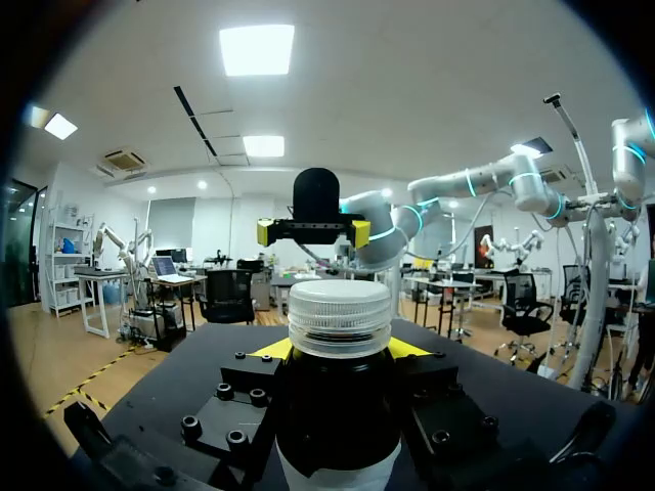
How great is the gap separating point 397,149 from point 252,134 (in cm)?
193.2

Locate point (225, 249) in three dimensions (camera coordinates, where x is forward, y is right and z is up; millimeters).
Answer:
(4150, -2272, 81)

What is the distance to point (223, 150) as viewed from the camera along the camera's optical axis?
2.490 metres

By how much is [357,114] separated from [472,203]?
416.8cm

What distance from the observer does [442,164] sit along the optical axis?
2986 millimetres

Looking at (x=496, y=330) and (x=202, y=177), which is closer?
(x=496, y=330)

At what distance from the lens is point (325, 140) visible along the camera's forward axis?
8.234 feet

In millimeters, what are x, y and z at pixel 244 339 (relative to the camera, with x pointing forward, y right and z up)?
(501, -235, -225)

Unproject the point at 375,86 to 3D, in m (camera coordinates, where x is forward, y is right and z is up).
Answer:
(1.500, 0.365, 1.494)

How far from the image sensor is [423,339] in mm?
524

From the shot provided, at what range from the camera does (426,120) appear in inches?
76.26

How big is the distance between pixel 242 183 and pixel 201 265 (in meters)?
1.903

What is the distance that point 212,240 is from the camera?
409.2 cm

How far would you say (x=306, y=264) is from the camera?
4398 mm

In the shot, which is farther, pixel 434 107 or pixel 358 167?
pixel 358 167

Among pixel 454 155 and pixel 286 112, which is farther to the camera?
pixel 454 155

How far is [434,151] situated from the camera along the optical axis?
103.34 inches

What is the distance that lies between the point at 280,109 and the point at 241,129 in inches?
23.57

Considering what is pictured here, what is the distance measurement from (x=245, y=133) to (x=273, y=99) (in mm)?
727

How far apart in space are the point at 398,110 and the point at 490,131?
1.245 m

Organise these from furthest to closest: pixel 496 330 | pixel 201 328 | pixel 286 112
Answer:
pixel 496 330 > pixel 286 112 > pixel 201 328

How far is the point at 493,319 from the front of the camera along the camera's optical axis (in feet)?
9.876

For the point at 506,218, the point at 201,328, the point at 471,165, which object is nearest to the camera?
the point at 201,328
